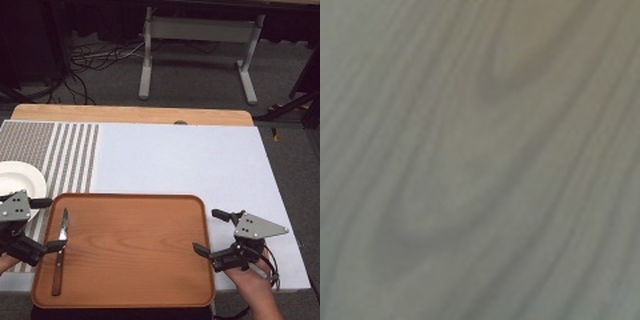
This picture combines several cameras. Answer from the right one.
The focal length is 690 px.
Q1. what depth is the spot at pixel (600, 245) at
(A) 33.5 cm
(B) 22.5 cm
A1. B

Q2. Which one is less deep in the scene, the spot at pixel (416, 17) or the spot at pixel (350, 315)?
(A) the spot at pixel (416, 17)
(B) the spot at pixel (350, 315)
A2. B

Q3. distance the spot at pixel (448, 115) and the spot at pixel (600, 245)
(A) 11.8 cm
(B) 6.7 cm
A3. B

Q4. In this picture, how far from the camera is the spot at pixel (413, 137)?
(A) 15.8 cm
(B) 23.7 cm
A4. B

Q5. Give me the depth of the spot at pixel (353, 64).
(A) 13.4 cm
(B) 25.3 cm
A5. B

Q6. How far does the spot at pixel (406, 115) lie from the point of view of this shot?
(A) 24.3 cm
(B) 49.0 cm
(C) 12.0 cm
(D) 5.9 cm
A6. A

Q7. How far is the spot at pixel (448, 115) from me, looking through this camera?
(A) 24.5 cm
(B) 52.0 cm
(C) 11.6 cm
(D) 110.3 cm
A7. A

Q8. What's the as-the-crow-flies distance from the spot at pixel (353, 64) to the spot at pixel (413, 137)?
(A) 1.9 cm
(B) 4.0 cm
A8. B

